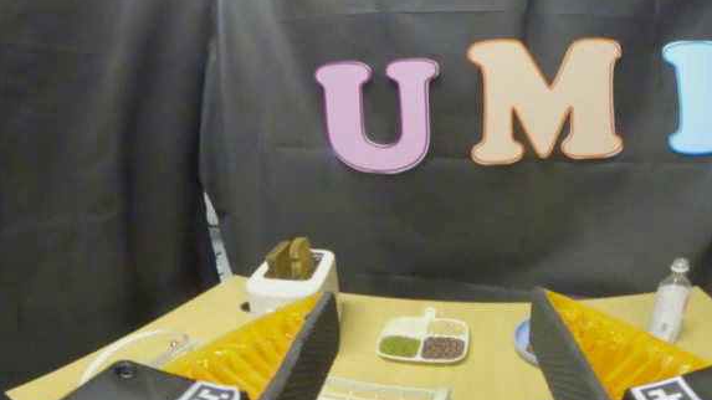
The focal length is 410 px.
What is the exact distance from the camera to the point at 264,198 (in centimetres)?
106.3

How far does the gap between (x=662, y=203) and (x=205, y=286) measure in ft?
3.915

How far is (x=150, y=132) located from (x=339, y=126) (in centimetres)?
49.2

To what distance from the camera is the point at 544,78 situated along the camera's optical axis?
767mm

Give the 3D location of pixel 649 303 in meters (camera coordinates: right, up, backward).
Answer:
(0.576, -0.277, -0.656)

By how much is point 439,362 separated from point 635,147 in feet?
2.105

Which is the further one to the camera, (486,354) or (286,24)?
(286,24)

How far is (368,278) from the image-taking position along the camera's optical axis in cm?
101.2

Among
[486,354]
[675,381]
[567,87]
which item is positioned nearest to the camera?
[675,381]

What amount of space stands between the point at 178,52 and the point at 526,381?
3.688 ft

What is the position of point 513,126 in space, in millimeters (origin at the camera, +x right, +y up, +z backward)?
(336, 178, -810)

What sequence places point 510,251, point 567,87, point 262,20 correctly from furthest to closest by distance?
point 262,20, point 510,251, point 567,87

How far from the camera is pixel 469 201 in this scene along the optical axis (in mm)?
882

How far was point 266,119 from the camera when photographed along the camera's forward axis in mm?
1000

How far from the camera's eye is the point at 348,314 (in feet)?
2.685

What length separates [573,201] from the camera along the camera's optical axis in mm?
793

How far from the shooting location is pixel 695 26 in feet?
1.956

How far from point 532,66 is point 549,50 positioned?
6.1 centimetres

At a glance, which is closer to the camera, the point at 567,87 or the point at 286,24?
the point at 567,87

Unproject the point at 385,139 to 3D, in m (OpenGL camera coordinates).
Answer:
(0.067, 0.157, -0.920)

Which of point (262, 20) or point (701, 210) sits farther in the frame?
point (262, 20)

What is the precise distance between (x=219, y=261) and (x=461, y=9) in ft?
3.350

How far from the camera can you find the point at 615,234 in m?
0.764
